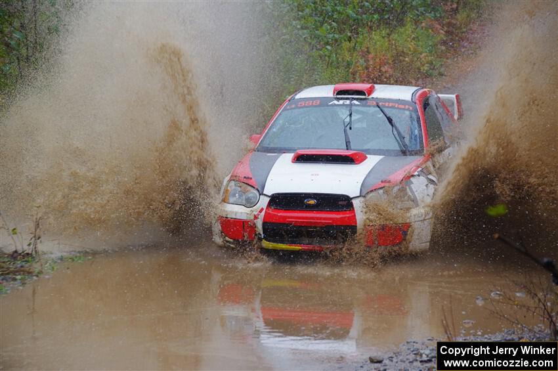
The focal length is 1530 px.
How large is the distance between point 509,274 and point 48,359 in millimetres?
5468

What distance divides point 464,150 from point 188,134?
3433 millimetres

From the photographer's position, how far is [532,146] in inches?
664

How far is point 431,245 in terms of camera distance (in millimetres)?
15320

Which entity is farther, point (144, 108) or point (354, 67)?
point (354, 67)

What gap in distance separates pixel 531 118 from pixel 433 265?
170 inches

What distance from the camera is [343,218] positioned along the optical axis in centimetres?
1393

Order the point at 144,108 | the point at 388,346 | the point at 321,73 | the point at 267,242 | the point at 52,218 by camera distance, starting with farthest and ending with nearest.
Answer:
1. the point at 321,73
2. the point at 144,108
3. the point at 52,218
4. the point at 267,242
5. the point at 388,346

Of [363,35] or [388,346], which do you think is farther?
[363,35]

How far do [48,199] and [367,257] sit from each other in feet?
16.7

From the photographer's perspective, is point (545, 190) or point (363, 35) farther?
point (363, 35)

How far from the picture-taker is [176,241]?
16.7 m

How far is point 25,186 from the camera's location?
19.5 meters

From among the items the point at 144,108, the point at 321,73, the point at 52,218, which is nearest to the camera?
the point at 52,218

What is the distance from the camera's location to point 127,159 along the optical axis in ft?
60.7

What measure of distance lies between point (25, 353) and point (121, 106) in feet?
37.4

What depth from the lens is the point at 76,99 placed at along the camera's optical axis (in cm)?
2267

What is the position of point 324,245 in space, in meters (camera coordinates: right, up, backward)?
(0.42, -0.55, -14.07)

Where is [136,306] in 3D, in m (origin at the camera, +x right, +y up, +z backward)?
(-1.15, -0.98, -12.32)

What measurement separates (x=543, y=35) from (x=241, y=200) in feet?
65.8

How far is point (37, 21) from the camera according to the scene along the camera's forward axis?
25.2 m

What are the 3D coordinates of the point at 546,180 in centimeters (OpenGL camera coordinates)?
(281, 5, -1603)

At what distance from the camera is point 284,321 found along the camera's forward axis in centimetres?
1156
